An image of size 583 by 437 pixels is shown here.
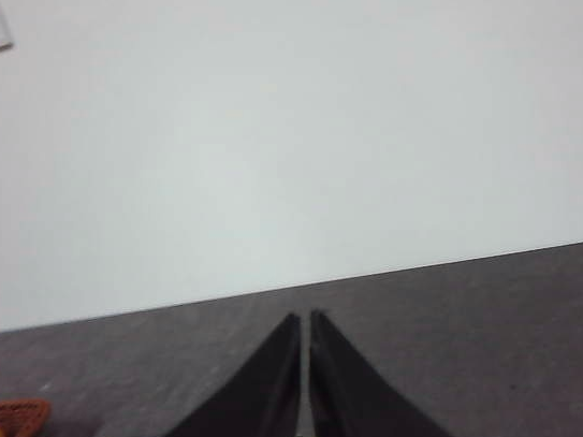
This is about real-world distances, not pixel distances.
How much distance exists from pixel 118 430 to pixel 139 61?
1.661 ft

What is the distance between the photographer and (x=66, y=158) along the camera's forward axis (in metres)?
0.80

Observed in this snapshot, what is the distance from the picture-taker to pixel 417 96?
0.69 meters

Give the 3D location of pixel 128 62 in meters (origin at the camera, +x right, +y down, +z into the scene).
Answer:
(-0.245, -0.235, 0.737)

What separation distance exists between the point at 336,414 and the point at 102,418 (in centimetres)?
58.9

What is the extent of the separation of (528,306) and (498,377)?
0.14m

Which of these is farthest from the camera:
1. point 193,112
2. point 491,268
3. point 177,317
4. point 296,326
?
point 177,317

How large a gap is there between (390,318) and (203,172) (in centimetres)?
36.3

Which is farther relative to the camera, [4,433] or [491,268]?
[491,268]

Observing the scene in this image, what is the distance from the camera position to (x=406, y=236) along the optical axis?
74.7 cm

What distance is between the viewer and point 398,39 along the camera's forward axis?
0.67 meters

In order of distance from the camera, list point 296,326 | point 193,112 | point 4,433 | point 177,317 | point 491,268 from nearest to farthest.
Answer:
point 296,326
point 4,433
point 491,268
point 193,112
point 177,317

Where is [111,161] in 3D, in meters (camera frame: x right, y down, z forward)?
(-0.290, -0.092, 0.789)

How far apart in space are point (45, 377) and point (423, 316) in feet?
1.77

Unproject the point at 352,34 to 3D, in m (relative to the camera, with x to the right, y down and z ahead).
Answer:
(0.086, -0.257, 0.675)

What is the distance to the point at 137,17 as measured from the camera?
0.71 m

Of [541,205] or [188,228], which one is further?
[188,228]

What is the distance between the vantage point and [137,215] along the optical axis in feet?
2.66

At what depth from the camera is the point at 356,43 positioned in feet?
2.22

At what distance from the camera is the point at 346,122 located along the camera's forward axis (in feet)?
2.33

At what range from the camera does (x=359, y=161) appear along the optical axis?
0.72 metres

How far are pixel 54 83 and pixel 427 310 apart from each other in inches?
25.68
